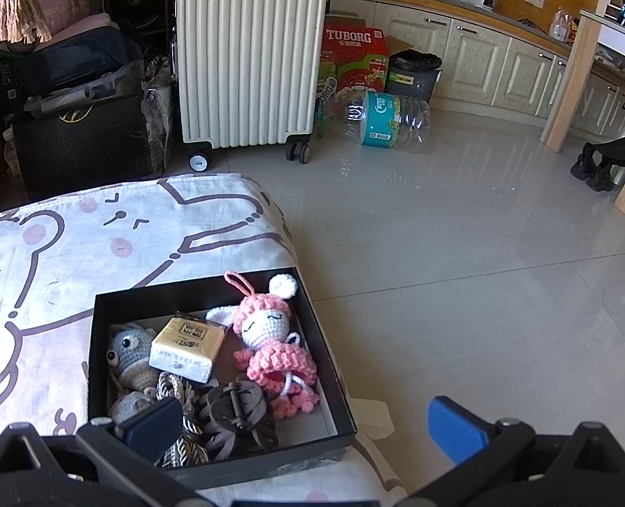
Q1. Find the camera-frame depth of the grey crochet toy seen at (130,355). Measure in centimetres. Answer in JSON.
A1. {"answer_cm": 29.8}

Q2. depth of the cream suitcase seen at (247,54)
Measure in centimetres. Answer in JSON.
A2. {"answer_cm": 81.7}

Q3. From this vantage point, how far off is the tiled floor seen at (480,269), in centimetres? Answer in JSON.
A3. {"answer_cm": 78.9}

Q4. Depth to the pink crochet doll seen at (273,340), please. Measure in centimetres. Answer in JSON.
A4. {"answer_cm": 34.4}

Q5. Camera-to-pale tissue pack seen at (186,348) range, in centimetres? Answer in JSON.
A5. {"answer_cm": 29.9}

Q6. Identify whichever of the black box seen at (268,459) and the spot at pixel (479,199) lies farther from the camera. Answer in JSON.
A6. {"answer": "spot at pixel (479,199)"}

